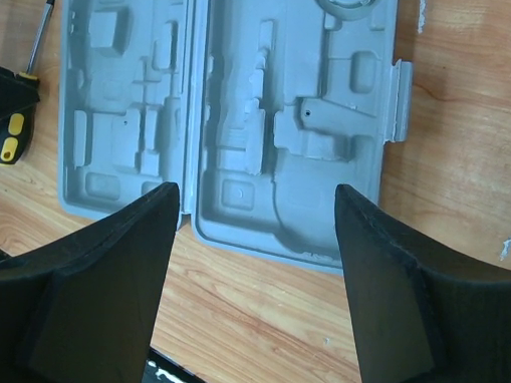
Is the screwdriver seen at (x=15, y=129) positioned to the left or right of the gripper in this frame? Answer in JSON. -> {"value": "left"}
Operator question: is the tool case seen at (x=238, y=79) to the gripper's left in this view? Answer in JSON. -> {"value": true}
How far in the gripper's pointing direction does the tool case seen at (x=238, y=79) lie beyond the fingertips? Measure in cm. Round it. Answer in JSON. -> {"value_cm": 12}
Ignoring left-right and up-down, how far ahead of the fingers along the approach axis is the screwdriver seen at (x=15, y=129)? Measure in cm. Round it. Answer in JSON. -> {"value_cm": 15}
